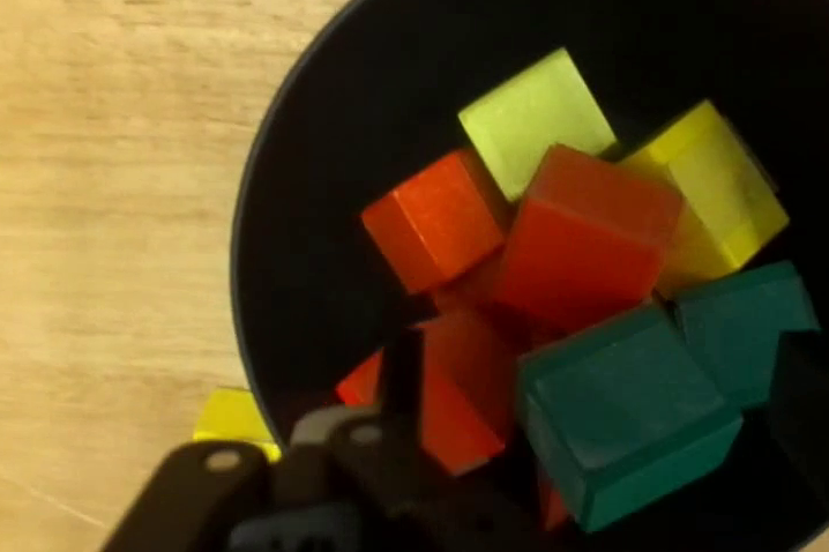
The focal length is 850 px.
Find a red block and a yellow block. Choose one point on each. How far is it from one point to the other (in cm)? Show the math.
Red block: at (597, 215), depth ≈ 20.1 cm
Yellow block: at (535, 113), depth ≈ 22.6 cm
Difference across the image ≈ 3.2 cm
Depth difference = 22.6 - 20.1 = 2.5 cm
Total distance = sqrt(difference across the image^2 + depth difference^2) = sqrt(3.2^2 + 2.5^2) = 4.1 cm
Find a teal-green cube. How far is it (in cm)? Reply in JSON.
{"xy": [648, 437], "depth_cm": 17.6}
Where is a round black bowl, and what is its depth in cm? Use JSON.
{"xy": [689, 19], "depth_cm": 22.2}
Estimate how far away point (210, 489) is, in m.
0.105
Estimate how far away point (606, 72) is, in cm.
24.3
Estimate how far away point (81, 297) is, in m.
0.276
